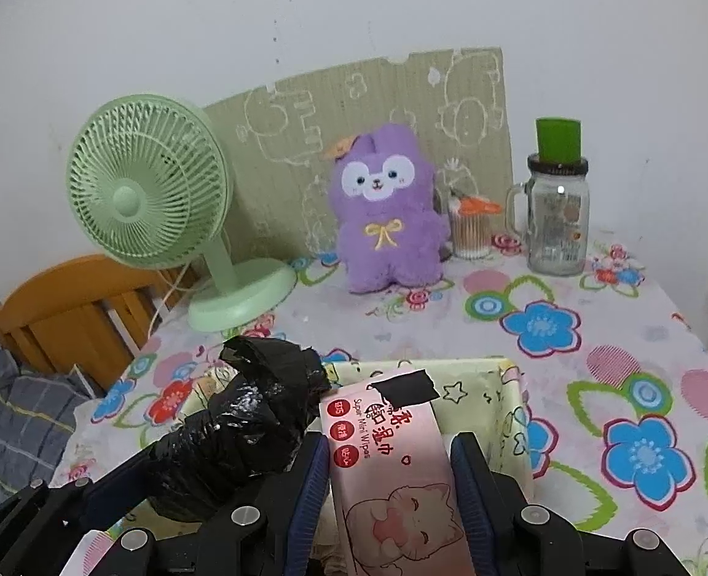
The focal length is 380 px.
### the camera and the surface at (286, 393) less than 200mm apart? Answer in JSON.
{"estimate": true}

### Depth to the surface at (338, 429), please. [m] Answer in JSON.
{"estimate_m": 0.123}

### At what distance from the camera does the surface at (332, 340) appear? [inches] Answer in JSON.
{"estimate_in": 15.8}

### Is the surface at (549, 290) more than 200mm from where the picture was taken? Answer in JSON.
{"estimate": true}

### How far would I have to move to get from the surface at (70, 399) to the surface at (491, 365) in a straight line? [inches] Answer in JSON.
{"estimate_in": 39.0}

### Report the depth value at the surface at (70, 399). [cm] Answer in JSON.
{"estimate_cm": 73.2}

